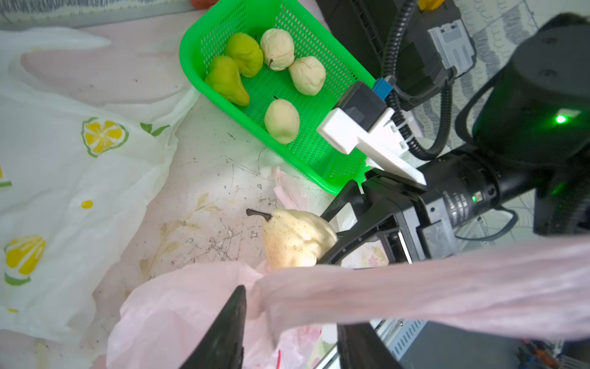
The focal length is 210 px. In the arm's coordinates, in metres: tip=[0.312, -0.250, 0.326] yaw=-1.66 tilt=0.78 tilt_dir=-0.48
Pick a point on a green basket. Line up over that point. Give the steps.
Green basket: at (330, 168)
Spot straight below the gripper: (230, 250)
Error right in the image ~ 0.211 m
Error up in the image ~ 0.161 m
Image right, in the arm's axes = (cos(yaw), sin(yaw)) = (cos(-1.66), sin(-1.66)) = (-0.089, -0.996)
Image up, in the arm's axes = (-sin(yaw), cos(yaw)) = (0.996, -0.089)
Move = error right * image right + error up * image up = 0.211 * (-0.089, -0.996) + 0.161 * (0.996, -0.089) = (0.142, -0.224) m
Goal = tip + move = (0.312, -0.250) + (0.142, -0.224) = (0.454, -0.474) m
Length of the move = sqrt(0.142**2 + (-0.224)**2) = 0.265 m
Already lined up (within 0.02 m)? 0.265 >= 0.02, so no
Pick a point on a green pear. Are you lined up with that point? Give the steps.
Green pear: at (224, 80)
Spot straight below the gripper: (230, 250)
Error right in the image ~ -0.032 m
Error up in the image ~ 0.269 m
Image right, in the arm's axes = (cos(yaw), sin(yaw)) = (cos(-1.66), sin(-1.66)) = (-0.089, -0.996)
Image up, in the arm's axes = (-sin(yaw), cos(yaw)) = (0.996, -0.089)
Move = error right * image right + error up * image up = -0.032 * (-0.089, -0.996) + 0.269 * (0.996, -0.089) = (0.271, 0.008) m
Goal = tip + move = (0.312, -0.250) + (0.271, 0.008) = (0.583, -0.242) m
Length of the move = sqrt(0.271**2 + 0.008**2) = 0.271 m
Lined up (within 0.02 m)? 0.271 >= 0.02, so no
